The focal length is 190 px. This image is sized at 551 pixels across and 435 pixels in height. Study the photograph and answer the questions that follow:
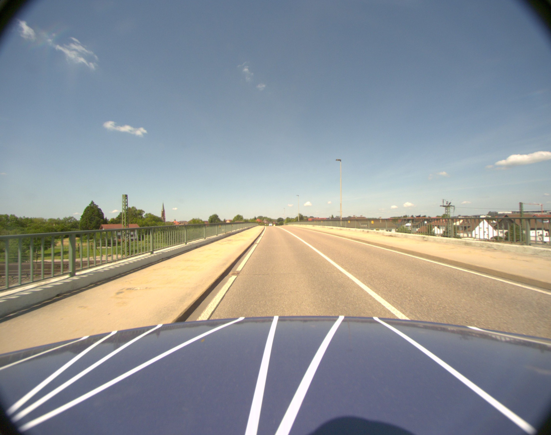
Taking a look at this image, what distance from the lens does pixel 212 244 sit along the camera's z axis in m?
11.8

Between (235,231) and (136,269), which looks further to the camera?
(235,231)

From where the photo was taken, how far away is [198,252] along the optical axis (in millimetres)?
8922

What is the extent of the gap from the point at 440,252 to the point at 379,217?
250 feet

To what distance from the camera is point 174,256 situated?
24.4 feet

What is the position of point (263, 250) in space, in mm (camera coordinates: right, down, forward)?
(-697, 1615, 10254)

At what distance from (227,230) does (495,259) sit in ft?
50.9

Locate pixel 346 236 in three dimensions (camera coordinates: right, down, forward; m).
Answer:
(5.26, 1.26, 14.61)

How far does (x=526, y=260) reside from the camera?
18.9 feet

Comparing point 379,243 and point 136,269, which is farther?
point 379,243

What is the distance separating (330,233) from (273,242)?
22.6 feet

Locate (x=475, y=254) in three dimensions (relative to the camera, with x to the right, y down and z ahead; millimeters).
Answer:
(6967, 1214, 6786)

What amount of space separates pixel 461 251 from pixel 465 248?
2.04 feet

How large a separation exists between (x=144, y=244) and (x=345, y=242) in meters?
10.7

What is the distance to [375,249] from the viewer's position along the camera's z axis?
9359 millimetres

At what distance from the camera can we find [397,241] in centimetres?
1075

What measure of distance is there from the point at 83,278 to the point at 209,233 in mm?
7938

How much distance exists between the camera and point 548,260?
5370 mm

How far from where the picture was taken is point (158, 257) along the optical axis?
6.57 metres

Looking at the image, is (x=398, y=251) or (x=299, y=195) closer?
(x=398, y=251)

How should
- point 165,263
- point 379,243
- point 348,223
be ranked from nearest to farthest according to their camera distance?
1. point 165,263
2. point 379,243
3. point 348,223

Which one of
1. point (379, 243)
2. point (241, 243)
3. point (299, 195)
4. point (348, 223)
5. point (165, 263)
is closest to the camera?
point (165, 263)

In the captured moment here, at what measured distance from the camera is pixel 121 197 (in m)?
22.7
